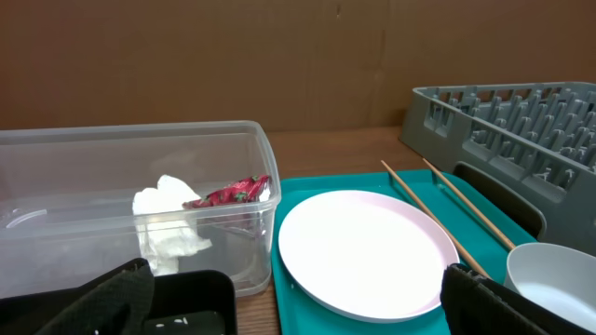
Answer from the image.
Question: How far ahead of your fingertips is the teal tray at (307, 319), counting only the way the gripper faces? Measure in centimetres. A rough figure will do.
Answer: 11 cm along the approach axis.

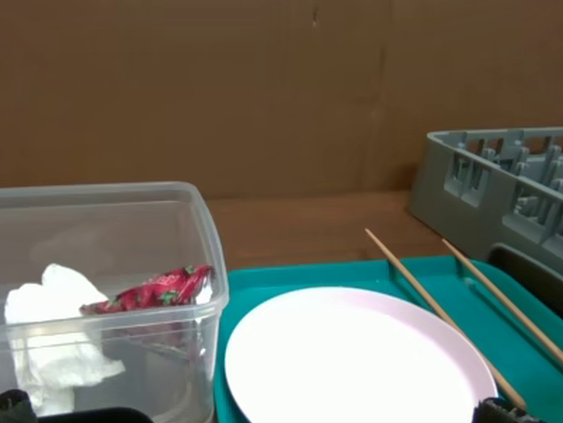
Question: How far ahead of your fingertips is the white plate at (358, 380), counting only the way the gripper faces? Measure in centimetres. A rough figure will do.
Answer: 19 cm along the approach axis.

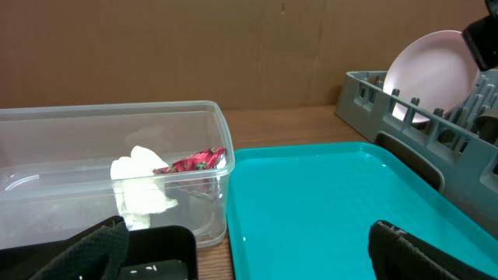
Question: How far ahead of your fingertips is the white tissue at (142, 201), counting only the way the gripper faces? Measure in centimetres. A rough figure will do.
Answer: 12 cm along the approach axis.

